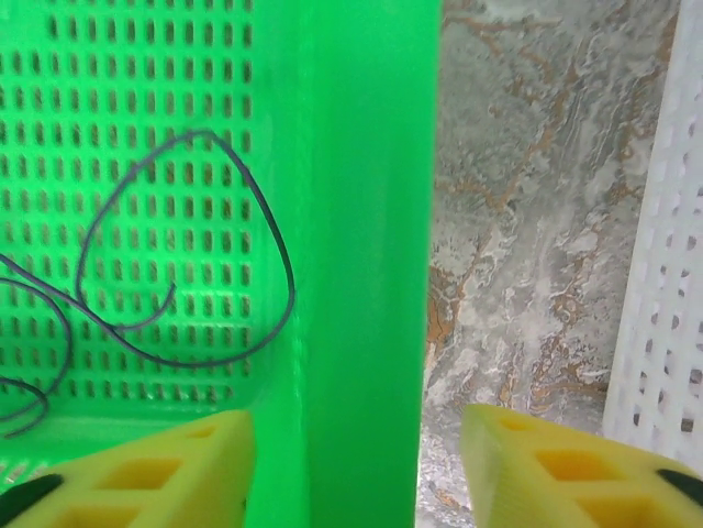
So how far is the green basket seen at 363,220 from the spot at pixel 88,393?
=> 15.5 cm
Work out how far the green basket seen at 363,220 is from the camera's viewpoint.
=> 5.7 cm
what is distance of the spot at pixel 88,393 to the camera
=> 16.1 cm
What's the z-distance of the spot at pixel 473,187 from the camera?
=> 15.4 cm
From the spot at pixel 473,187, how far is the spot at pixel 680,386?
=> 10.6 cm
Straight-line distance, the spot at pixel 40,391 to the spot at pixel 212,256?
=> 8.4 cm
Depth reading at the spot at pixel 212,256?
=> 15.2 cm
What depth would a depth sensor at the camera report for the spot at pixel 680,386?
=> 15.7 cm
